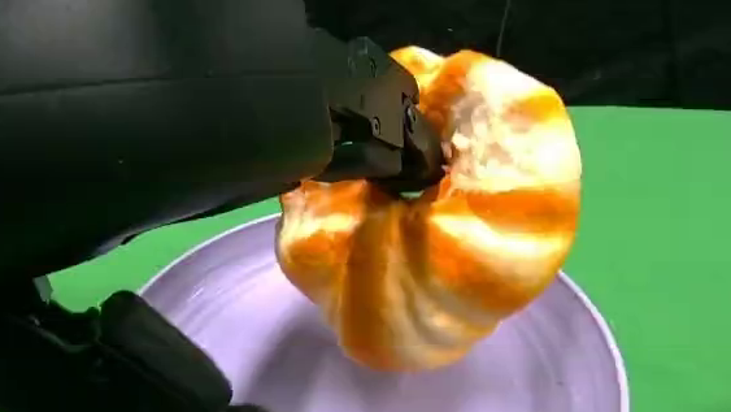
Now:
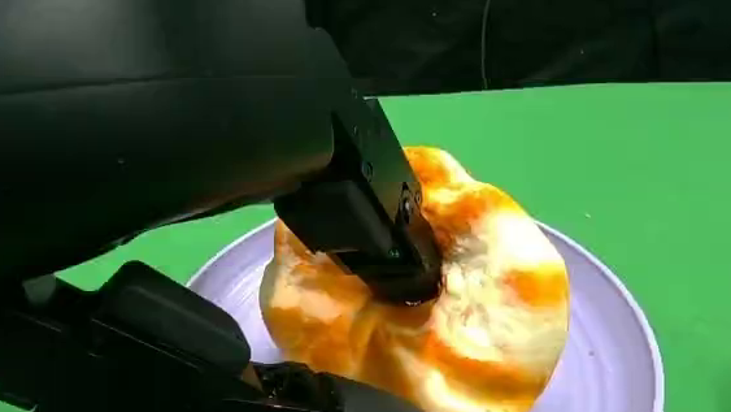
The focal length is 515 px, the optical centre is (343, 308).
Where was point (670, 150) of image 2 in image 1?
[671, 177]
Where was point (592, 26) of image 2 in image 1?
[610, 51]
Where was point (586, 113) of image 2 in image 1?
[589, 135]
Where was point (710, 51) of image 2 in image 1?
[729, 83]
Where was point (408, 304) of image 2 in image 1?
moved
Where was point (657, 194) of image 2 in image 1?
[652, 221]
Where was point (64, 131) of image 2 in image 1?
on the gripper
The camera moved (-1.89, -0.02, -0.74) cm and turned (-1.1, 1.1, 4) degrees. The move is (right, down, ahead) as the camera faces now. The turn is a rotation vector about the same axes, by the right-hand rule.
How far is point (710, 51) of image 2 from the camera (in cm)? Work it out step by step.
In image 1: (729, 83)
Lens distortion: too large to triangulate
Depth ≈ 70.1 cm
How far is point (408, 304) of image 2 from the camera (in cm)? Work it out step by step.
In image 1: it moved, so can't triangulate
Depth ≈ 15.3 cm
